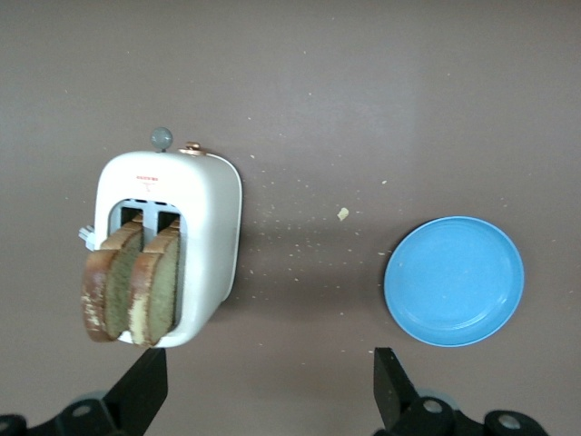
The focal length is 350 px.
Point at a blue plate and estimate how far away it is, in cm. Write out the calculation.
Position in the image: (454, 280)
Endpoints: (384, 281), (524, 281)
Size in pixels = 524 - 384 = 140 px
Real size: about 19.8 cm
Depth = focal length * real size / size in pixels = 350 * 19.8 / 140 = 49.5 cm
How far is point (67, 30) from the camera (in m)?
0.501
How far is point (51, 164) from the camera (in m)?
0.534
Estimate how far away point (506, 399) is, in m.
0.555
